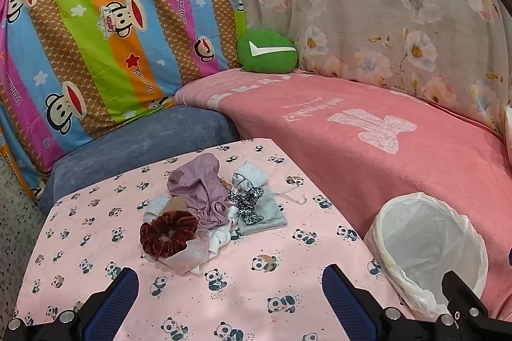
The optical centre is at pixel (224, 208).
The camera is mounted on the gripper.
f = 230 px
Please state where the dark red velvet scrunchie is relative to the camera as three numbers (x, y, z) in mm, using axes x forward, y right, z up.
(306, -95, -50)

